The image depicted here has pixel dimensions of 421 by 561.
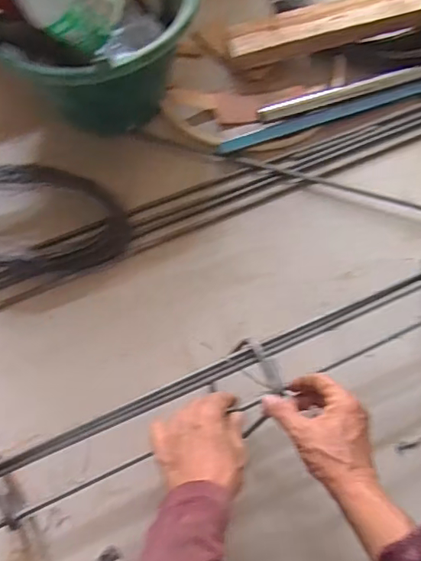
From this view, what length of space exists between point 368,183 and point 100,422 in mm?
525

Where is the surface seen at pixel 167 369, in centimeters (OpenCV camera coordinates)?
(-5.6, 11.8, 65.4)

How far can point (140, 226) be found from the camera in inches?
27.74

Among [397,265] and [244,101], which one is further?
[244,101]

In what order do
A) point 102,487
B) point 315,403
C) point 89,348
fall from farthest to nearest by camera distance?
point 89,348 → point 102,487 → point 315,403

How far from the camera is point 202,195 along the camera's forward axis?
732 mm

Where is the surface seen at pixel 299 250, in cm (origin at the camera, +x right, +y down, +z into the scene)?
(12.6, -4.2, 71.8)

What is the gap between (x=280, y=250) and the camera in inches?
28.07

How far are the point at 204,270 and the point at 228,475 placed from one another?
32.3 centimetres

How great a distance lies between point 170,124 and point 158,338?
0.34 metres

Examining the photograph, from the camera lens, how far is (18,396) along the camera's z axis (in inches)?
25.06

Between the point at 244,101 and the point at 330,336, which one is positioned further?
the point at 244,101

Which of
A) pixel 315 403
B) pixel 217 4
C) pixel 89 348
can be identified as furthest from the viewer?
pixel 217 4

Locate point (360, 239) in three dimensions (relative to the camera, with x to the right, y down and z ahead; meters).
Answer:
(0.216, -0.059, 0.732)

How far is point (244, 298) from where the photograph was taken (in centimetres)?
68.2

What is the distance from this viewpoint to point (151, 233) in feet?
2.32

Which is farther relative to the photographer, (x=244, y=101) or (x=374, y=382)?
(x=244, y=101)

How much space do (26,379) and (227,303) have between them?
0.28m

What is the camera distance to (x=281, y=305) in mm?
685

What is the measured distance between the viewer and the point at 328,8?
2.572 feet

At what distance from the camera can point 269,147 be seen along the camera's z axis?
2.499ft

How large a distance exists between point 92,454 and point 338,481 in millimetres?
308

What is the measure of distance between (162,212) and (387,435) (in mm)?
427
